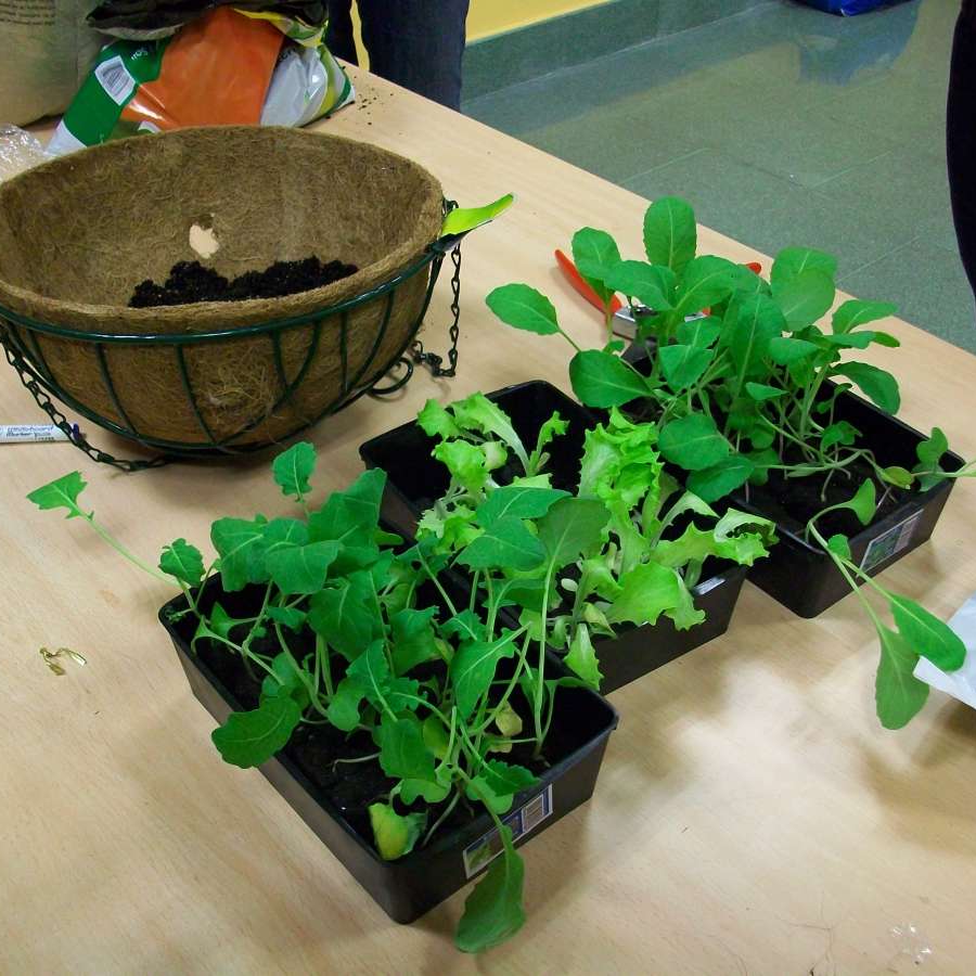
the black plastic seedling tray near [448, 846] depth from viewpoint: 636 mm
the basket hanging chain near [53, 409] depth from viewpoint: 893 mm
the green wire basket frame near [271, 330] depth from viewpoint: 777 mm
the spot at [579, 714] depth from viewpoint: 697 mm
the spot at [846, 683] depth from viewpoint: 781 mm
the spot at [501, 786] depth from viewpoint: 642 mm
